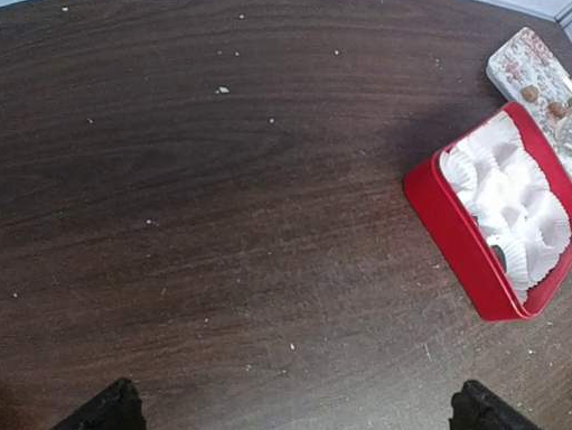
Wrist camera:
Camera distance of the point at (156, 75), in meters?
About 0.328 m.
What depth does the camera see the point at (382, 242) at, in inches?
About 13.2 in.
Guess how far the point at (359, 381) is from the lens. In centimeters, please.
About 29.6 cm.
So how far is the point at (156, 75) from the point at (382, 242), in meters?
About 0.264 m.
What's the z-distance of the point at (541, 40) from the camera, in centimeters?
About 50.1 cm.
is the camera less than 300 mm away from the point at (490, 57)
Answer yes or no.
No.
